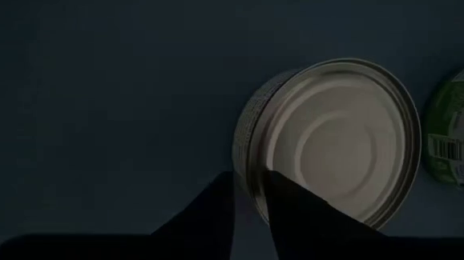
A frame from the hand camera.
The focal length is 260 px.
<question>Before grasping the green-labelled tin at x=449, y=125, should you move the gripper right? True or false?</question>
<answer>True.</answer>
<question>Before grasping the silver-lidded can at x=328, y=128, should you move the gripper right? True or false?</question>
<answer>True.</answer>
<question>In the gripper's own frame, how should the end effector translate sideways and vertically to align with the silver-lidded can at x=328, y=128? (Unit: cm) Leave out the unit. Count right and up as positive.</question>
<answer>(3.3, 2.1)</answer>
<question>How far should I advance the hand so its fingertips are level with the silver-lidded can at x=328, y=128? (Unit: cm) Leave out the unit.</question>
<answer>0.9</answer>
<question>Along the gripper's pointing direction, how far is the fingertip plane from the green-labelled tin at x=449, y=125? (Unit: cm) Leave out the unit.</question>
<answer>4.2</answer>
